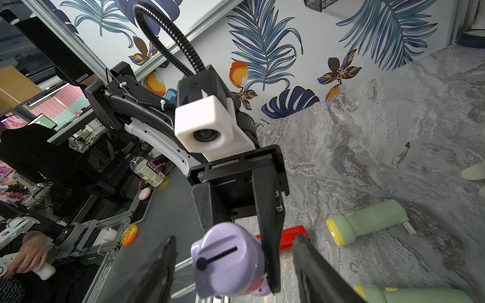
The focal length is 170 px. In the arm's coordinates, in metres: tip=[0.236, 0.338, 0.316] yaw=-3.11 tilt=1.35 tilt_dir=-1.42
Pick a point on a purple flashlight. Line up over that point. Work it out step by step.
Purple flashlight: at (228, 261)
Where the gripper would land: (237, 246)
Gap right in the image ≈ -0.006 m
Gap up in the image ≈ -0.006 m
Image right, in the arm's axes = (cos(yaw), sin(yaw)) = (cos(-3.11), sin(-3.11)) = (-1.000, -0.032)
Image up, in the arm's axes = (-sin(yaw), cos(yaw)) = (0.032, -1.000)
Move = gap right * image right + gap up * image up = -0.006 * (-1.000, -0.032) + (-0.006) * (0.032, -1.000) = (0.006, 0.006) m
Goal = tip + move = (0.236, 0.338) + (0.006, 0.006) = (0.242, 0.344) m
Length of the move = sqrt(0.006^2 + 0.006^2) = 0.008 m
Already lined up (within 0.02 m)? 0.008 < 0.02, so yes
